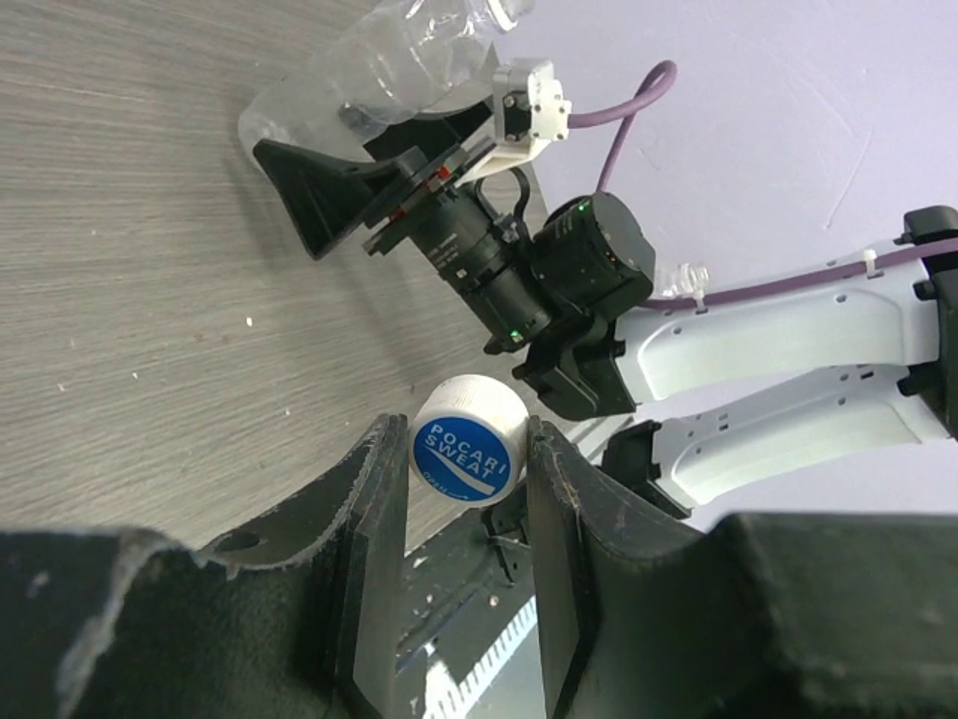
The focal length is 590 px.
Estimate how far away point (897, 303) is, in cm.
31.6
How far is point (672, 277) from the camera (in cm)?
52.6
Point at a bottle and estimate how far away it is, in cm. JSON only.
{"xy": [410, 51], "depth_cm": 32.8}
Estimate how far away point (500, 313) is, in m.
0.387
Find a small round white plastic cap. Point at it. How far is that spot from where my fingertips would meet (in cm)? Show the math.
Where the fingertips would meet: pixel (467, 434), depth ≈ 14.9 cm
Small round white plastic cap: pixel (467, 433), depth ≈ 13.8 cm
Ahead = object depth - fingertip depth = 13.8 - 14.9 = -1.1 cm
Right of the fingertips ≈ 0.0 cm
Down from the fingertips ≈ -0.2 cm
Straight-line distance = √(ahead² + right² + down²) = √((-1.1)² + 0.0² + (-0.2)²) = 1.1 cm
